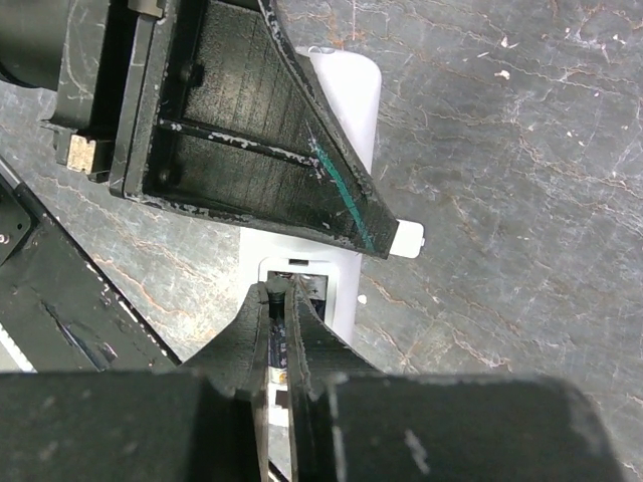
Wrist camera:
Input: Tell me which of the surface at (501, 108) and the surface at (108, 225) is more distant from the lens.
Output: The surface at (108, 225).
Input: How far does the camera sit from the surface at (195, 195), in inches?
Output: Looks like 5.2 in.
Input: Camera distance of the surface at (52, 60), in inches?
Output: About 4.8 in.
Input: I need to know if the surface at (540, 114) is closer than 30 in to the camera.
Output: Yes.
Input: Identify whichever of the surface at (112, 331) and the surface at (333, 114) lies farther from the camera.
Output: The surface at (112, 331) is the farther one.
